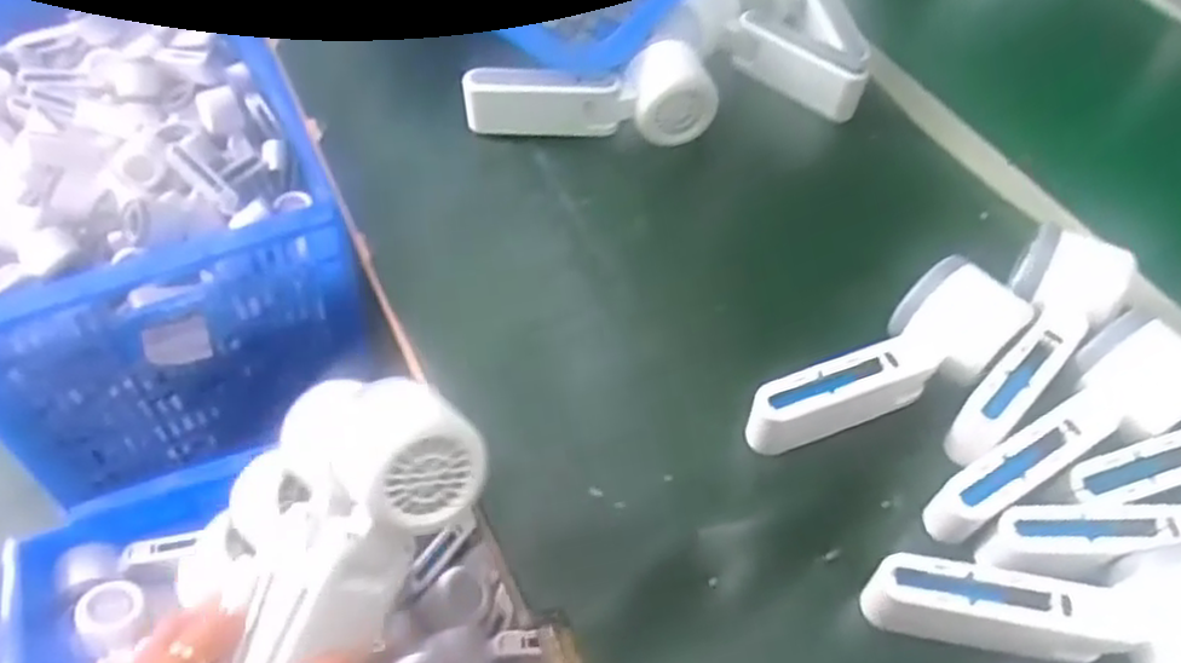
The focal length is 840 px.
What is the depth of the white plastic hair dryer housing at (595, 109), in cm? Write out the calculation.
Opposite edges: (468, 123), (716, 86)
True span: about 16.8 cm
Span in pixels = sqrt((716 - 468)^2 + (123 - 86)^2) = 251 px
Depth = focal length * true span / span in pixels = 840 * 16.8 / 251 = 56.2 cm
